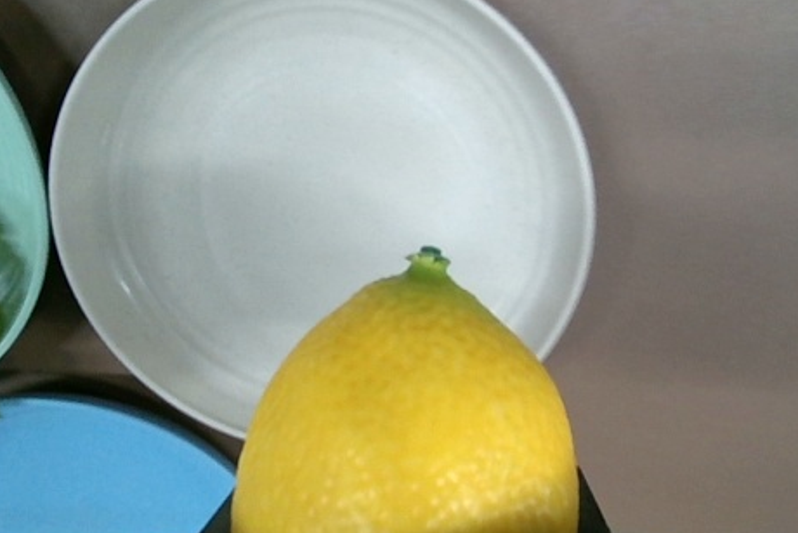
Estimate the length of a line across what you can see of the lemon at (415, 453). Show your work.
Physical size ≈ 6.1 cm
Edge pixels: (242, 453), (573, 453)
Size in the image = 573 − 242 = 331 px
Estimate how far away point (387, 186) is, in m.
0.280
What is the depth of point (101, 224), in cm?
27.0
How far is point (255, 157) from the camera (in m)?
0.273
